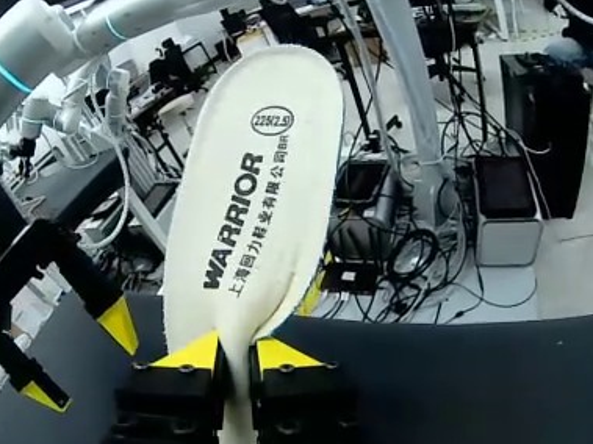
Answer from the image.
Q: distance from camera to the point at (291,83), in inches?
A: 5.4 in
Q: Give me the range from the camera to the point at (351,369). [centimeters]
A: 29.4 cm
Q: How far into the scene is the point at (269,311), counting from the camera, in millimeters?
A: 110 mm
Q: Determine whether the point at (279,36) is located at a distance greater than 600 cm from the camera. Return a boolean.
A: false
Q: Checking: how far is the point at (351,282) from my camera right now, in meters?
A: 1.190 m
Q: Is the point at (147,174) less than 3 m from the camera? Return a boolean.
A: true
